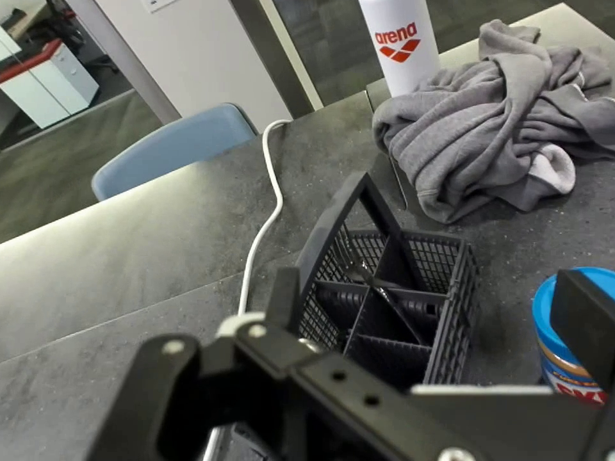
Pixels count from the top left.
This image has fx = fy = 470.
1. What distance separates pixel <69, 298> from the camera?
Looks like 83.4 cm.
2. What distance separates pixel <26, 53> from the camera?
Looks like 398.9 cm.
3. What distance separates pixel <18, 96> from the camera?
Looks like 398.5 cm.
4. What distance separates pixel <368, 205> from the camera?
Looks like 42.0 cm.
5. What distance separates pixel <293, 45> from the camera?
Looks like 201.8 cm.
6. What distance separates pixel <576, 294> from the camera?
Looks like 14.0 cm.
